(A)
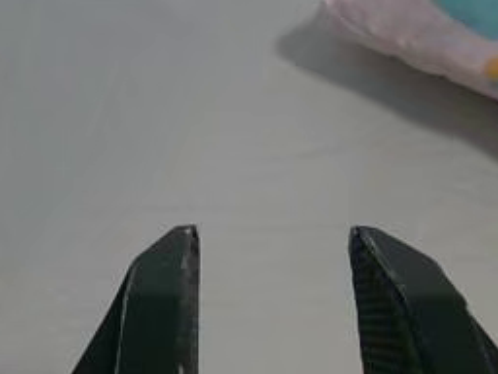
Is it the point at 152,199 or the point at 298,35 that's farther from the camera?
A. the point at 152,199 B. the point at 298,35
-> B.
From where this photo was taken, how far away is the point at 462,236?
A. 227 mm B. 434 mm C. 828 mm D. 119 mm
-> B.
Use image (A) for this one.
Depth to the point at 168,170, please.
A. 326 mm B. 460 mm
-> B.
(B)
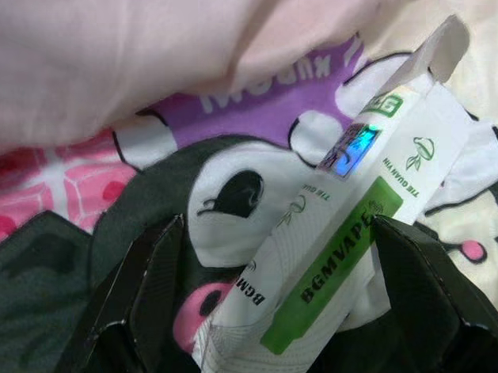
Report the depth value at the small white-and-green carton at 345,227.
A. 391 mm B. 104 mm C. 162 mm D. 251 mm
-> B.
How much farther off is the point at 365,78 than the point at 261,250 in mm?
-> 26 mm
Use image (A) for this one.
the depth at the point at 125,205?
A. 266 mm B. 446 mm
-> B.
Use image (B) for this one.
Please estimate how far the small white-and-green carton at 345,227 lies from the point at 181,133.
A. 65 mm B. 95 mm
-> A.
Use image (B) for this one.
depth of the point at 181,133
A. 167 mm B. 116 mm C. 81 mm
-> B.
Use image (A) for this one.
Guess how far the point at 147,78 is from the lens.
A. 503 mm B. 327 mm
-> A.
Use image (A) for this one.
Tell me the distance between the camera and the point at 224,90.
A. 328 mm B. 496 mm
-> B.
